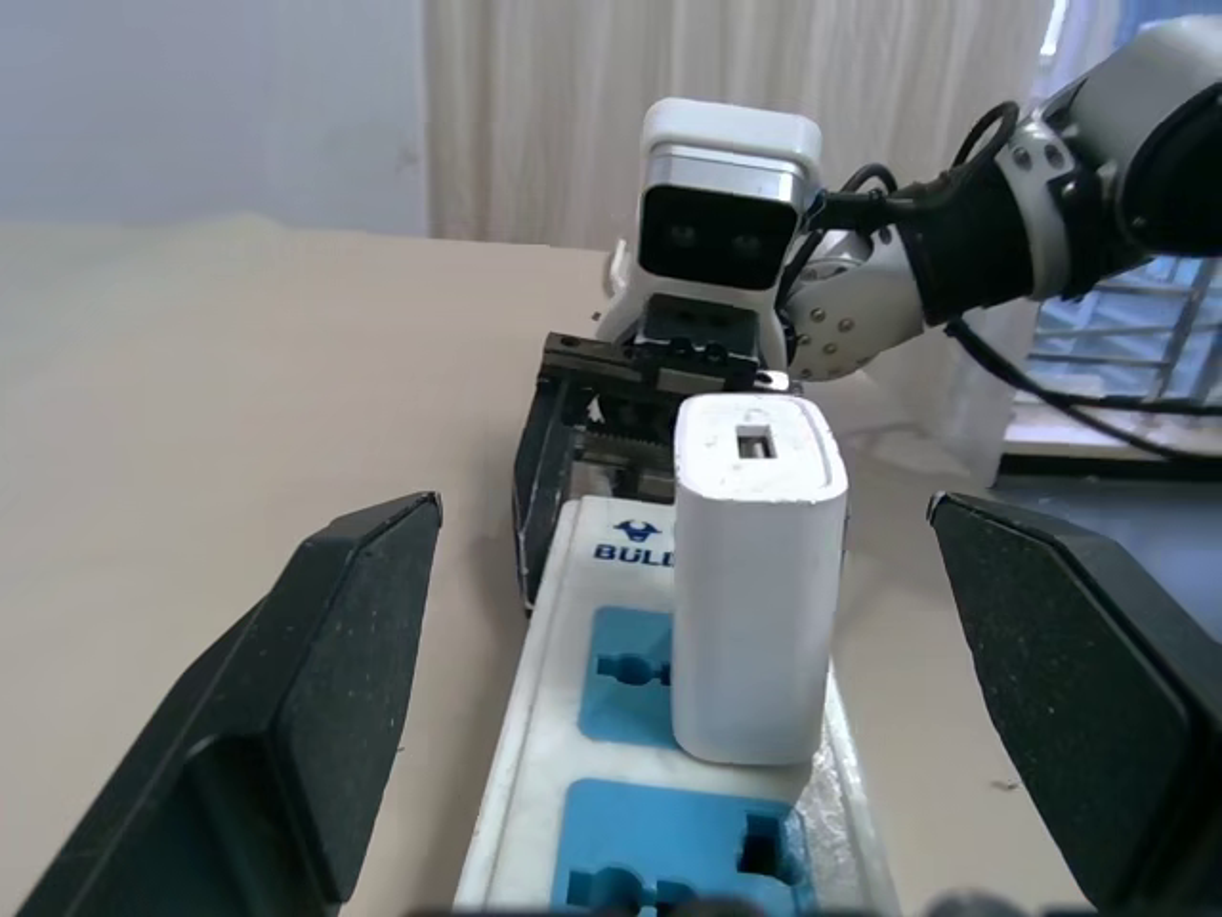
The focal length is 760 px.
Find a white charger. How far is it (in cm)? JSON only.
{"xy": [757, 572], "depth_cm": 11.1}
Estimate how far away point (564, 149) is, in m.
1.203
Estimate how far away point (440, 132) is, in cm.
118.5
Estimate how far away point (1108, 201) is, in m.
0.261
